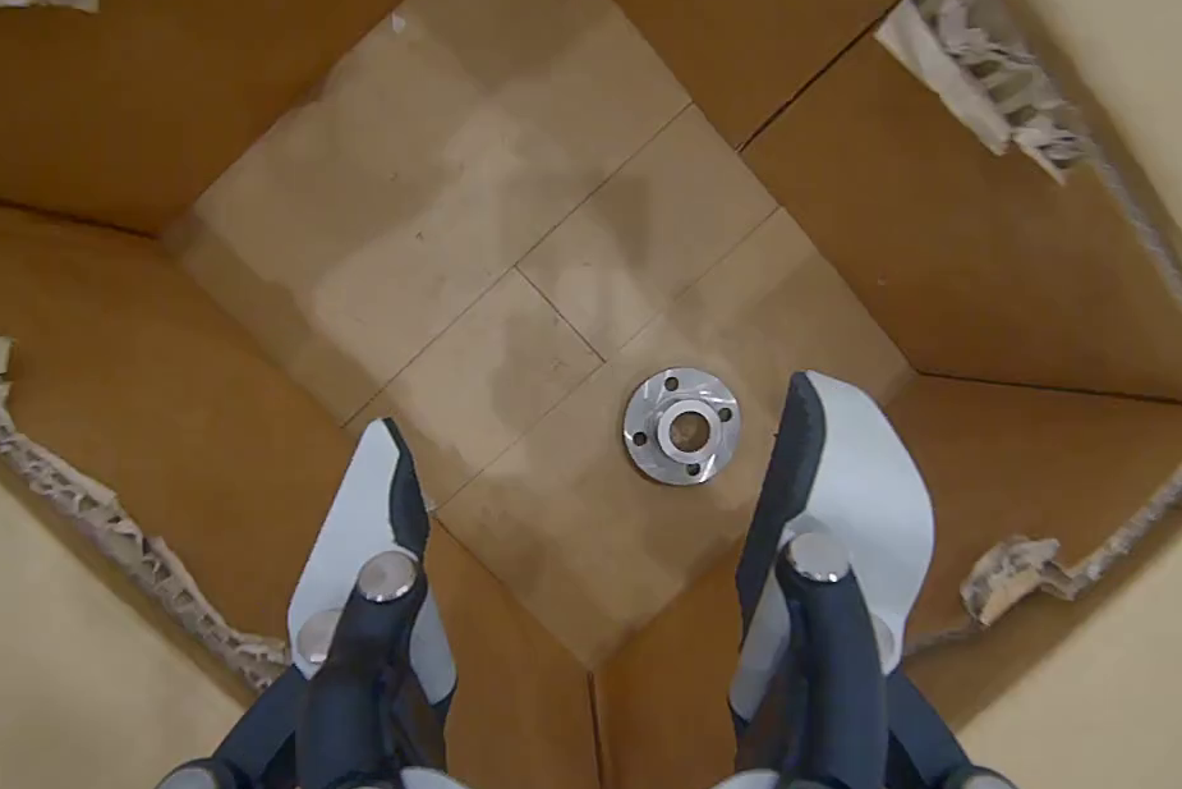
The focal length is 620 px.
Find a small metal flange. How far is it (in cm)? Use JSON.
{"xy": [680, 427], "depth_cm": 30.2}
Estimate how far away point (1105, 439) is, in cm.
18.4
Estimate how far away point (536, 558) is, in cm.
30.8
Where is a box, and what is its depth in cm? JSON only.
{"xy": [55, 183], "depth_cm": 19.5}
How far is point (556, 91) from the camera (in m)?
0.28
